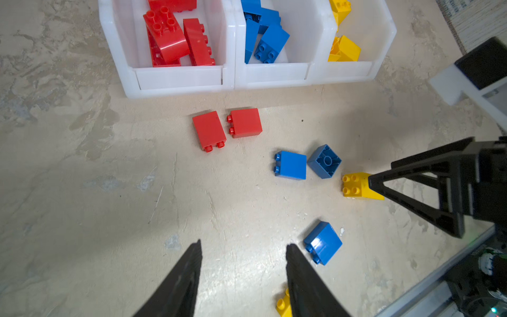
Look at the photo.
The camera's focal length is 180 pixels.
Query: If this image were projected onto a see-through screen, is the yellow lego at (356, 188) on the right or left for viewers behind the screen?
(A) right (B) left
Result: (B)
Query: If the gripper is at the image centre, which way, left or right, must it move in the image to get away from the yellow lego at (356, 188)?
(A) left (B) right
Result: (A)
